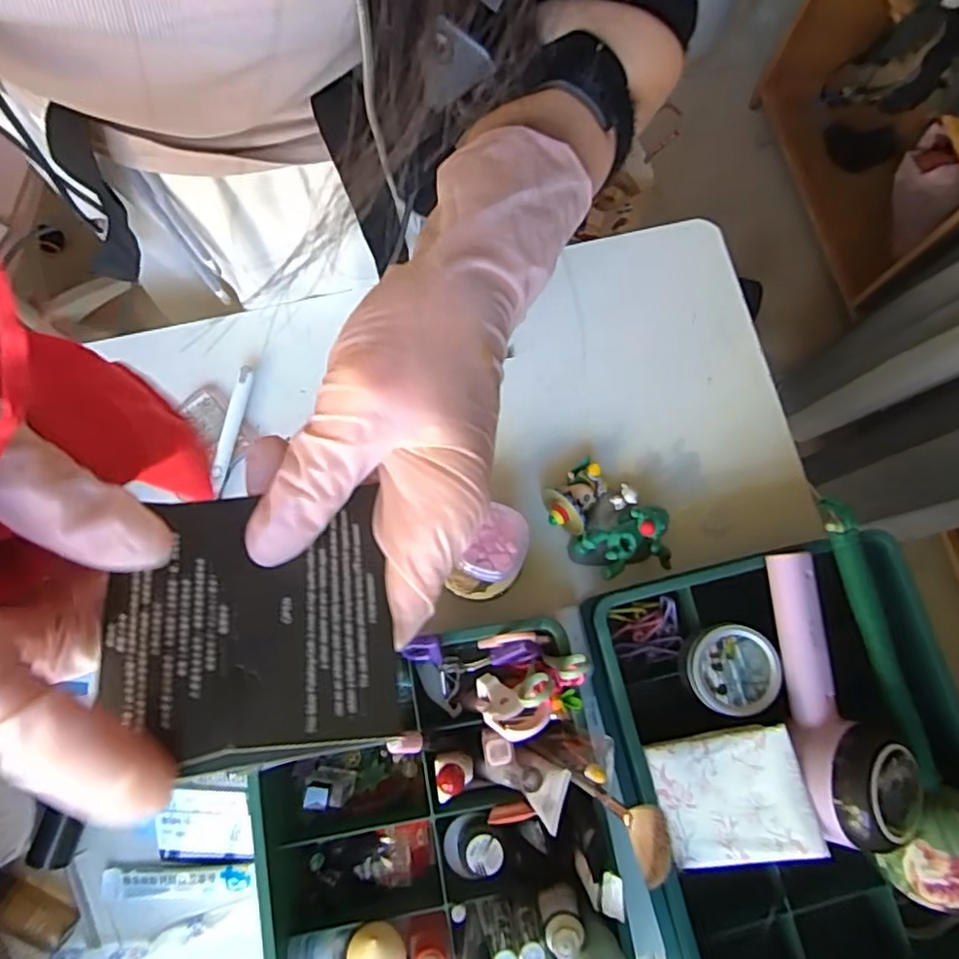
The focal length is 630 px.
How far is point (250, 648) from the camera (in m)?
0.177
